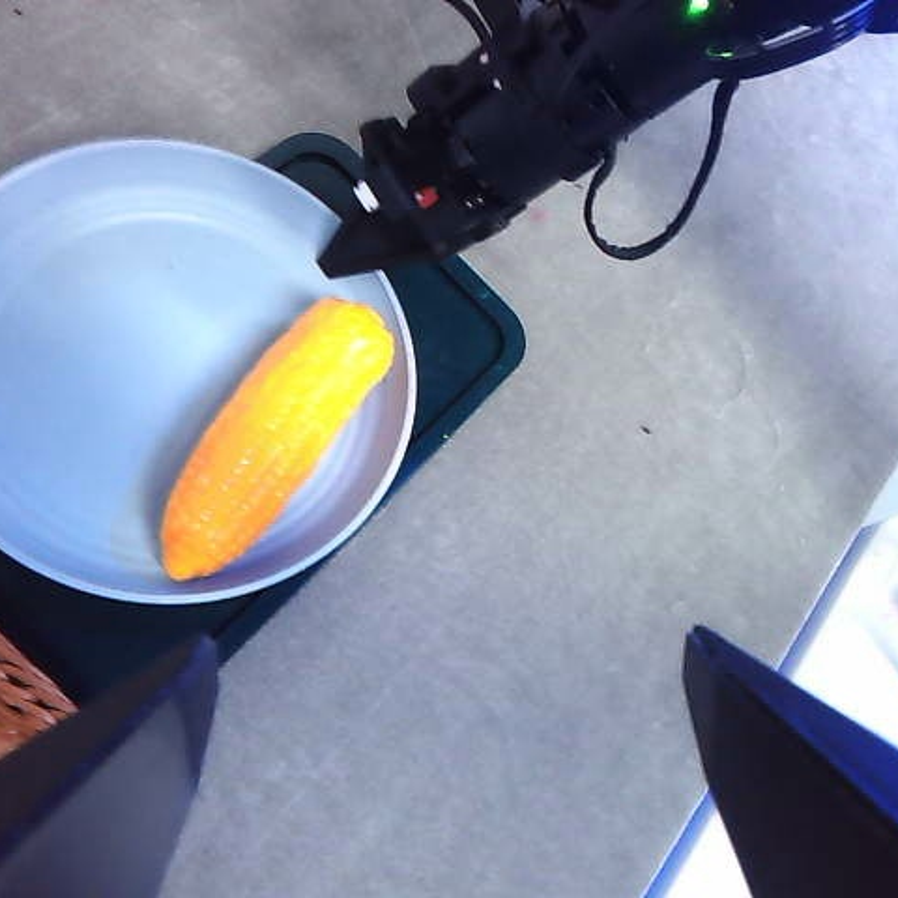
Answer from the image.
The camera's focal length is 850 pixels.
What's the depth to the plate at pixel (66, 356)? roughly 36 cm
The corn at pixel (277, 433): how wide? roughly 5 cm
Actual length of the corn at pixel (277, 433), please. roughly 14 cm
